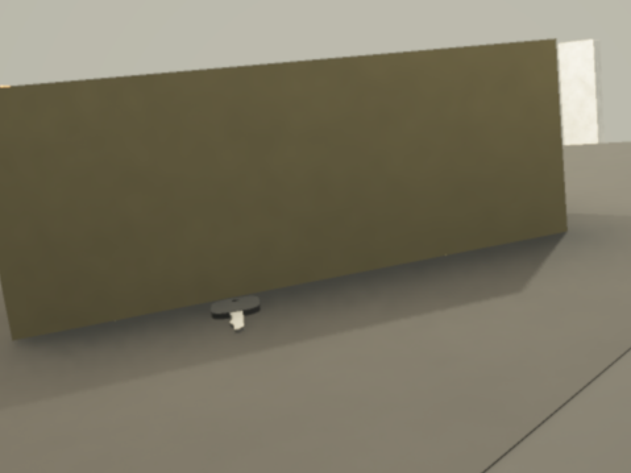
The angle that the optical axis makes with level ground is 11 degrees.
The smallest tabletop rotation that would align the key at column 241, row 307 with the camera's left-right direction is 83 degrees.
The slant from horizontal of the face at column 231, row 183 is 90 degrees.
